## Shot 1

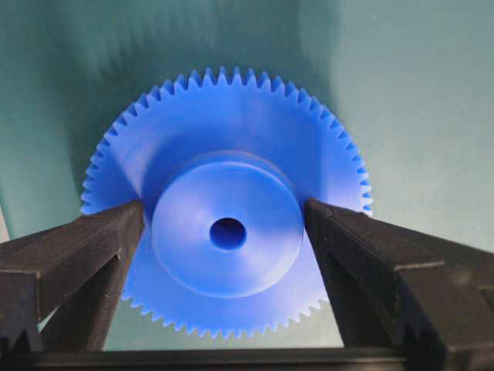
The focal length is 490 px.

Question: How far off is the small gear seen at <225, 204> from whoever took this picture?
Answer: 0.165 m

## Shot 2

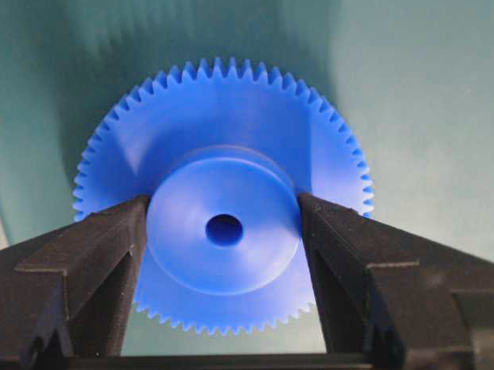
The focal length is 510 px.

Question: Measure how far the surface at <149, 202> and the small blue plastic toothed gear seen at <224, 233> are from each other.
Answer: 0.026 m

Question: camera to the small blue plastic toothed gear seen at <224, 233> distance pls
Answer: 0.168 m

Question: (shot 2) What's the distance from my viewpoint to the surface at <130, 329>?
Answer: 0.218 m

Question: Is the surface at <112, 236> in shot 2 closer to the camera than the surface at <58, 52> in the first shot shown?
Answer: yes

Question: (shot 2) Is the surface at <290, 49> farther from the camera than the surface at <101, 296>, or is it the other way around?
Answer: the surface at <290, 49>

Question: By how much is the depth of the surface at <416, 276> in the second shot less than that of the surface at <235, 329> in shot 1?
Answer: 0.097 m

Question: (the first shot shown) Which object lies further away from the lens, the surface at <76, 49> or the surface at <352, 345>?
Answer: the surface at <76, 49>

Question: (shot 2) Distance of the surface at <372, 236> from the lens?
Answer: 0.116 m

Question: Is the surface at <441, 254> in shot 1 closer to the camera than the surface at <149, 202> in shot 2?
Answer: yes

